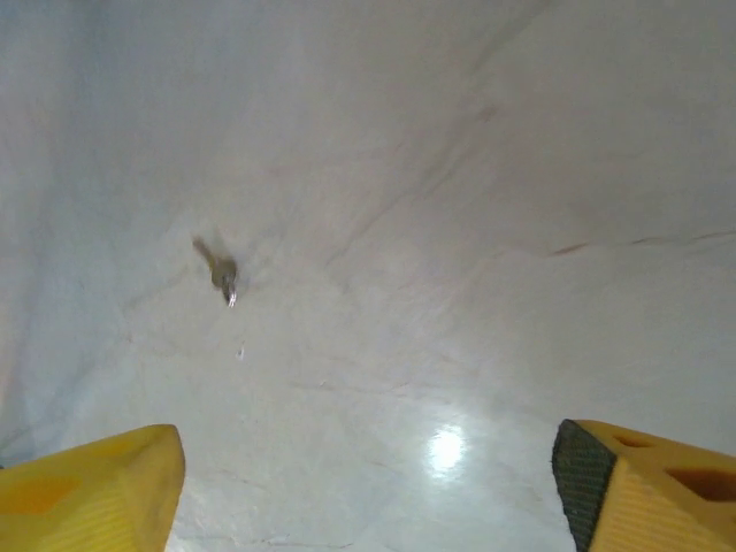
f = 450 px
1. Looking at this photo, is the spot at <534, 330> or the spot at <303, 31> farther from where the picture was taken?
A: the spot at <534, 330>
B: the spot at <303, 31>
B
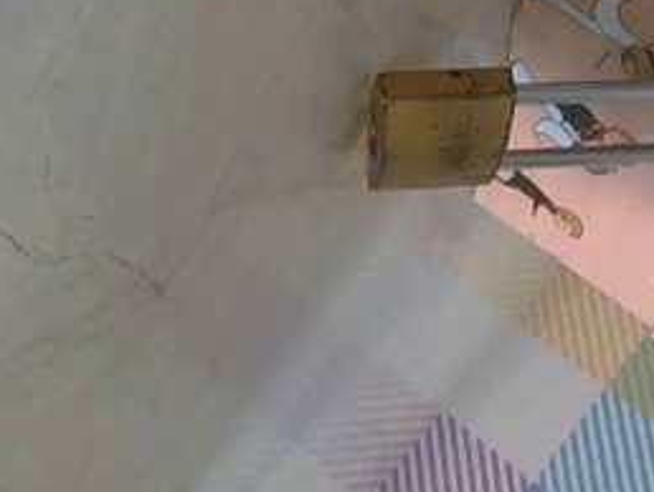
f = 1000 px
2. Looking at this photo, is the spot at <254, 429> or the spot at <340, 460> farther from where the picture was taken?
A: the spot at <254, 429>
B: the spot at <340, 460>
B
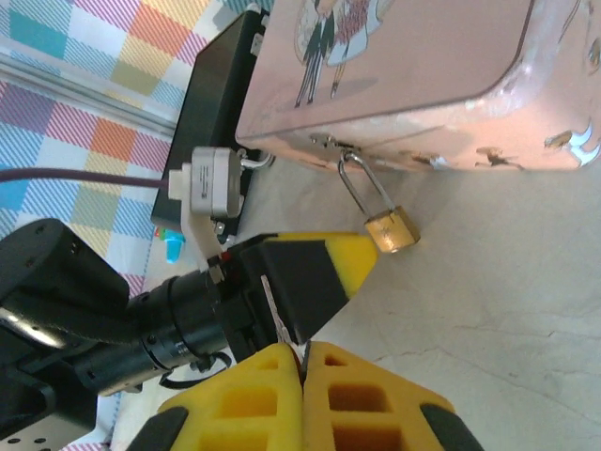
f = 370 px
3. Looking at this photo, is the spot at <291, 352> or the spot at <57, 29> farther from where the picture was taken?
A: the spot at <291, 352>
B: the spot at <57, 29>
B
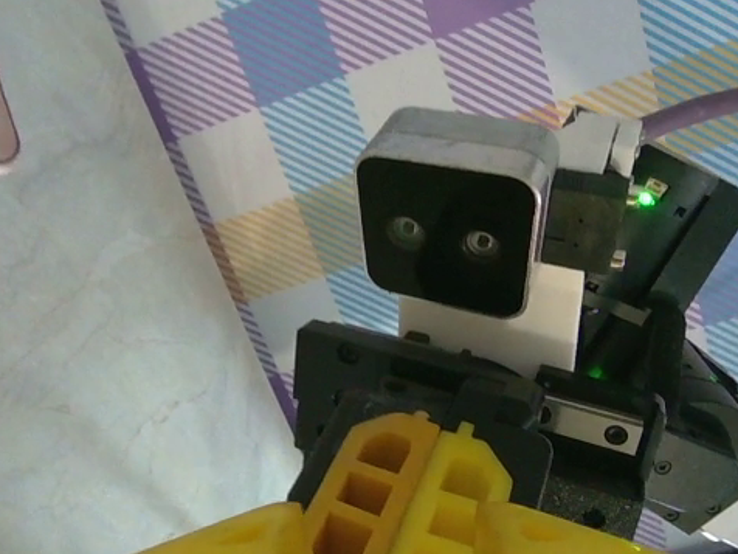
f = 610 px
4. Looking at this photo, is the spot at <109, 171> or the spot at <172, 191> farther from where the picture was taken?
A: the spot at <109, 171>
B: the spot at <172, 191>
B
